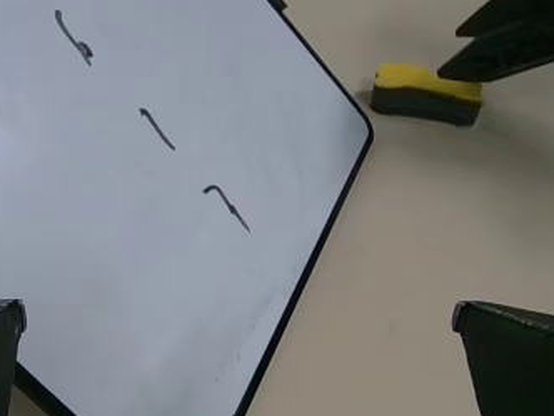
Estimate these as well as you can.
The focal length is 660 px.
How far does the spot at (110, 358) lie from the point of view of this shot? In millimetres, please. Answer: 243 mm
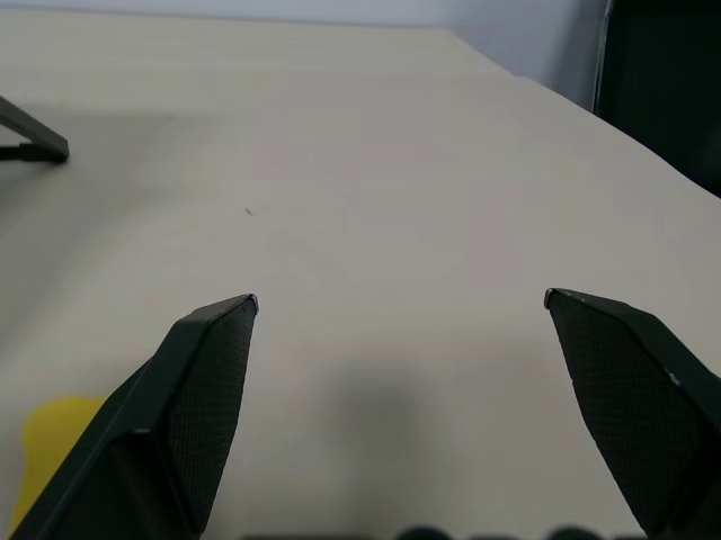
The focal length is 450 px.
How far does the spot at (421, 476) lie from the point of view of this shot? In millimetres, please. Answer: 132 mm
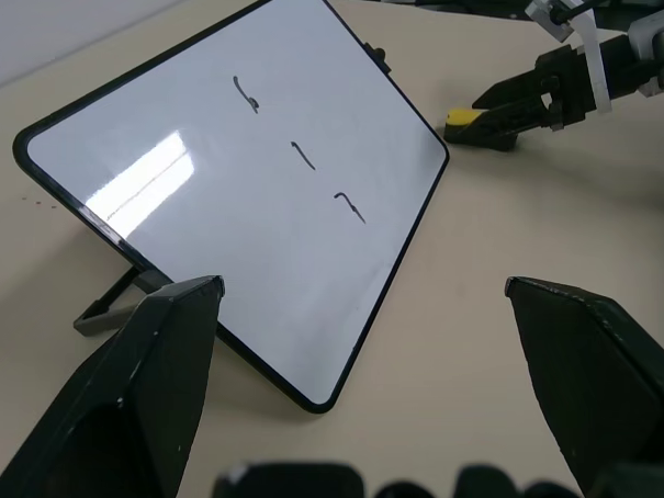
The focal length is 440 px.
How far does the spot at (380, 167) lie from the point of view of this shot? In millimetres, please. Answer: 349 mm
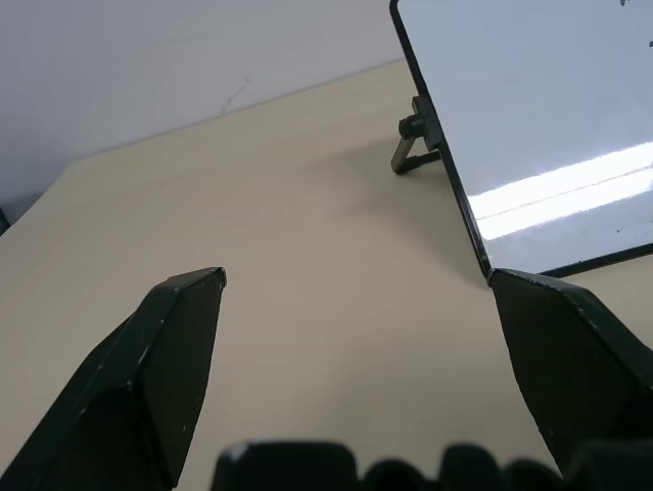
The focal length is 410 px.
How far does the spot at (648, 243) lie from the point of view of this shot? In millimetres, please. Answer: 225 mm
